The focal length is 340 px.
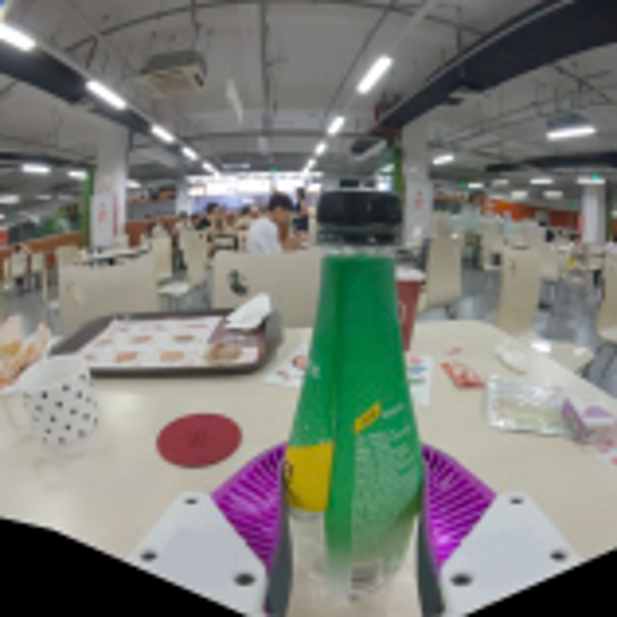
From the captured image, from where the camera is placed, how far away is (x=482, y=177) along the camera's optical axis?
639.1 cm

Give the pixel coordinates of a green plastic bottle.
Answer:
[353,411]

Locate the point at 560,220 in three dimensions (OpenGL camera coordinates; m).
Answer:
(5.416, 2.015, -5.790)

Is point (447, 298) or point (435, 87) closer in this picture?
point (447, 298)

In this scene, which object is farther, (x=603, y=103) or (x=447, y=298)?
(x=603, y=103)

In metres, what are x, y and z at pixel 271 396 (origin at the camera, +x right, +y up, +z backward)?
(-0.046, -0.103, -0.396)

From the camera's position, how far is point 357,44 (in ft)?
10.68

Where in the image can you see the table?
(76,478)

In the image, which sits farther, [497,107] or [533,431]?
[497,107]

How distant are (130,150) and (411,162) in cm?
554.5

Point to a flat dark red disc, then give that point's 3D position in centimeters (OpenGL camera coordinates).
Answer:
[201,439], at (-11.0, -12.6, -30.8)

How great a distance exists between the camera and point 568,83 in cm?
275.7

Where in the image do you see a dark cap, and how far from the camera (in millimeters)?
[357,224], 99 millimeters

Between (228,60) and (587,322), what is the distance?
541.9 centimetres

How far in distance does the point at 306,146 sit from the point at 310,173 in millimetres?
667

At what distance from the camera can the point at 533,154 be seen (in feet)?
17.96

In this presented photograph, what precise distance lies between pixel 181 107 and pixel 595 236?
827.0 centimetres

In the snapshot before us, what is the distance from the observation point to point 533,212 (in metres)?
6.20

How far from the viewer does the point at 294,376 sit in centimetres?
44.3

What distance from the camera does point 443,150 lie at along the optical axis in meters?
6.09

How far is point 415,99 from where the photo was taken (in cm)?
413.2

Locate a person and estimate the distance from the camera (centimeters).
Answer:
[263,232], 243.7 centimeters
